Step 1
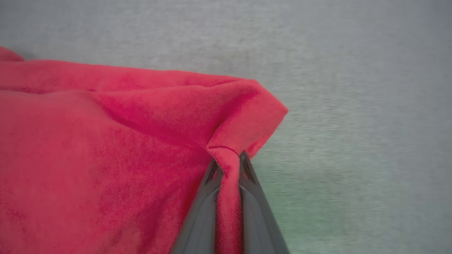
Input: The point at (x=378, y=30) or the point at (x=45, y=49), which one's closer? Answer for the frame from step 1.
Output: The point at (x=45, y=49)
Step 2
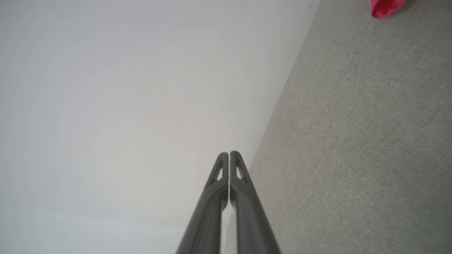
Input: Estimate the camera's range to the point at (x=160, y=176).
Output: Around 71.2 cm
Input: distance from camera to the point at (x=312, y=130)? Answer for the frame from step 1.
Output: Around 12.8 cm
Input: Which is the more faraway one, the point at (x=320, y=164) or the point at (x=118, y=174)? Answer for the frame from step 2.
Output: The point at (x=118, y=174)
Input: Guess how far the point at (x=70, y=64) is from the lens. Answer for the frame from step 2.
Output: Around 48.0 cm
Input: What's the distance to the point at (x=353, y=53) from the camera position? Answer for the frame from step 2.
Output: Around 19.6 cm
